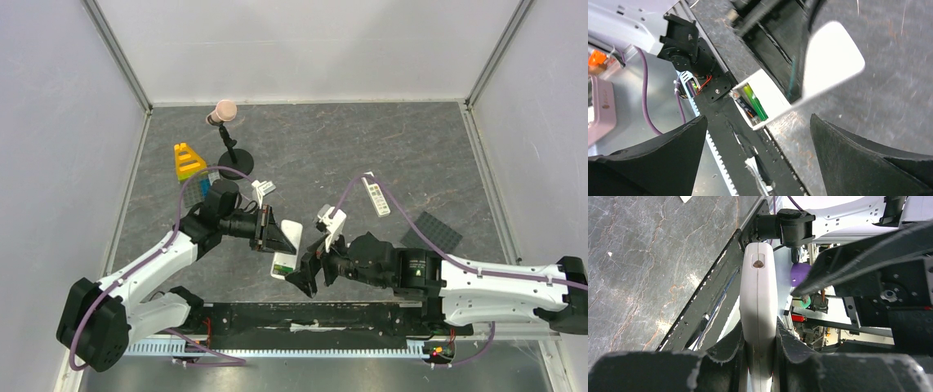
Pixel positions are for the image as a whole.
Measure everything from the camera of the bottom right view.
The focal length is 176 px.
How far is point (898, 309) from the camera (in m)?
0.18
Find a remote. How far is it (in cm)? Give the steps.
Pixel: (758, 298)
Edges: (740, 317), (776, 317)
Span in pixels = 776 - 740 = 36 px
True span ~ 1.6 cm
Distance = focal length * true span / span in pixels = 176 * 1.6 / 36 = 7.8 cm
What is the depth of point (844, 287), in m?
0.20
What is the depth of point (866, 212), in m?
0.42
